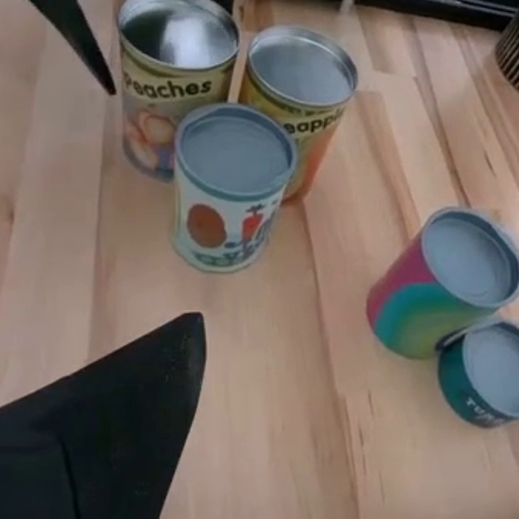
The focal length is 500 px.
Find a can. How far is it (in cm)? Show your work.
Position in the image: (180, 34)
Edge pixels: (123, 85), (229, 85)
Apparent size = 229 - 123 = 106 px
True size: about 6.0 cm
Depth = focal length * true size / apparent size = 500 * 6.0 / 106 = 28.3 cm
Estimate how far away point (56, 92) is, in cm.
35.1
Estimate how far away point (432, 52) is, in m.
0.522
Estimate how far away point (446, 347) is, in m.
0.325
